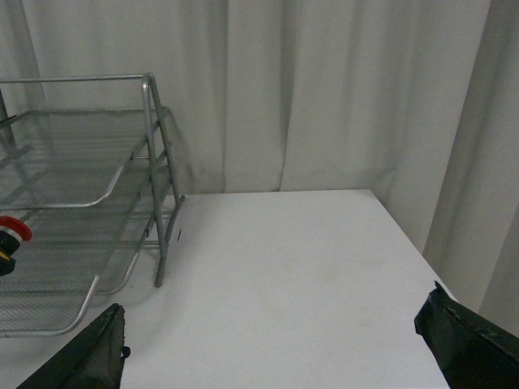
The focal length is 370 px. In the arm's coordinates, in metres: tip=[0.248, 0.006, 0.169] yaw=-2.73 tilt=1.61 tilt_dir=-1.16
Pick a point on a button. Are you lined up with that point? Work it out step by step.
Button: at (19, 225)
Where the gripper would land if it went straight down: below the picture
Gap right in the picture ≈ -0.258 m
Gap up in the picture ≈ 0.294 m
Picture right, in the arm's axes = (cos(yaw), sin(yaw)) = (cos(-2.73), sin(-2.73)) = (-0.916, -0.400)
Picture up, in the arm's axes = (-sin(yaw), cos(yaw)) = (0.400, -0.916)
Move = gap right · picture right + gap up · picture up = -0.258 · (-0.916, -0.400) + 0.294 · (0.400, -0.916) = (0.354, -0.166) m
Target = tip + move = (0.248, 0.006) + (0.354, -0.166) = (0.602, -0.160) m
Distance to move = √(0.354² + (-0.166)²) = 0.391 m
Lined up (within 0.02 m)? 0.391 ≥ 0.02, so no
